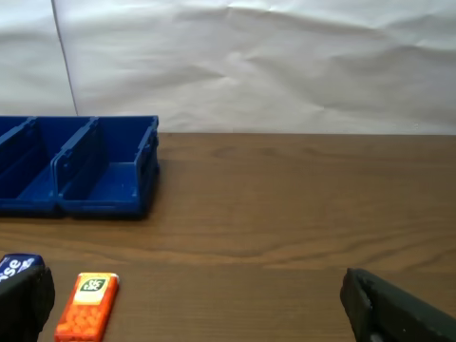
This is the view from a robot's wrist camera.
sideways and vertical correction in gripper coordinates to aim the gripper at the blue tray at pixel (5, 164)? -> 26.0 centimetres to the left; 10.7 centimetres down
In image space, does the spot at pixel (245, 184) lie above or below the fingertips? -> Above
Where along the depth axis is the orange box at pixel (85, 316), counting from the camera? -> ~25.2 centimetres
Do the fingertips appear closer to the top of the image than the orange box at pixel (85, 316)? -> Yes
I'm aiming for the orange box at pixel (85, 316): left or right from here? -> Left
